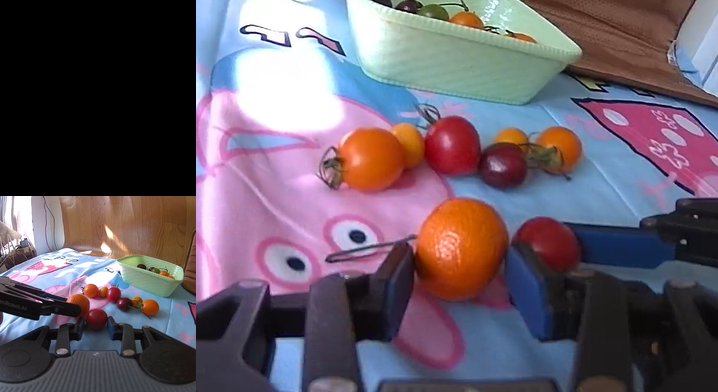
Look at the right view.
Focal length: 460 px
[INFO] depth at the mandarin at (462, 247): 15 cm
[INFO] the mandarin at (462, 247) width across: 3 cm
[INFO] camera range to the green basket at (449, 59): 29 cm
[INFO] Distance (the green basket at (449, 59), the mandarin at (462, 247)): 17 cm
